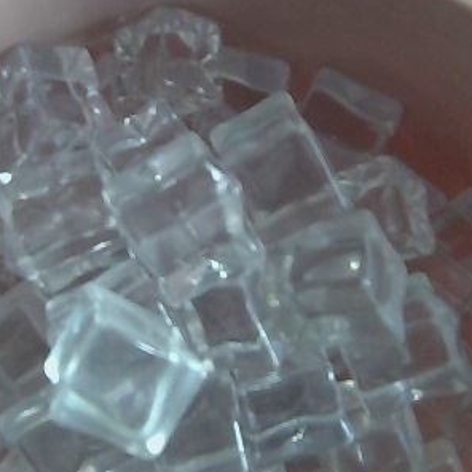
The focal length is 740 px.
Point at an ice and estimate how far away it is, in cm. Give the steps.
Location: (123, 372)
Edge pixels: (55, 344), (188, 405)
Apparent size = sqrt((188 - 55)^2 + (405 - 344)^2) = 146 px
Real size: about 2.7 cm
Depth = focal length * real size / apparent size = 740 * 2.7 / 146 = 13.7 cm
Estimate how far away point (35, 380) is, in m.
0.171
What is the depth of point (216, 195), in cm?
14.8
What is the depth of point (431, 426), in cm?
17.3
